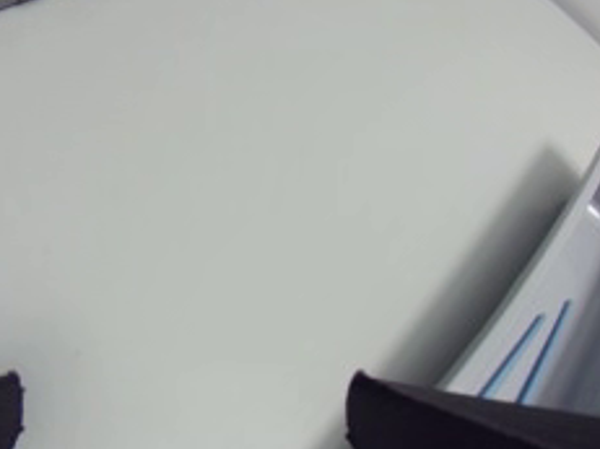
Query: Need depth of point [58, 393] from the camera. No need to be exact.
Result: 22 cm
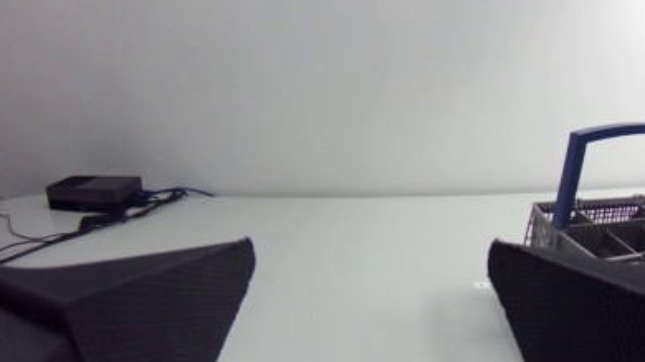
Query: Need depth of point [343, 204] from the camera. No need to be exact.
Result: 76 cm
